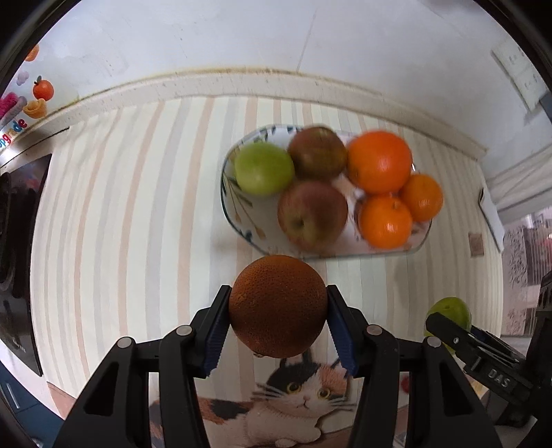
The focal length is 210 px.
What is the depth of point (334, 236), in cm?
17.8
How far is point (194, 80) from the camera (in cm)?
22.3
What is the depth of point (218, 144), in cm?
24.1
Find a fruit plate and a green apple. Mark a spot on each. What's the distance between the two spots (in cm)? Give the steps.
Fruit plate: at (232, 210), depth ≈ 19.9 cm
Green apple: at (264, 169), depth ≈ 17.9 cm
Difference in the image plane ≈ 4.7 cm
Depth difference = 19.9 − 17.9 = 2.0 cm
Total distance = √(difference in the image plane² + depth difference²) = √(4.7² + 2.0²) = 5.1 cm
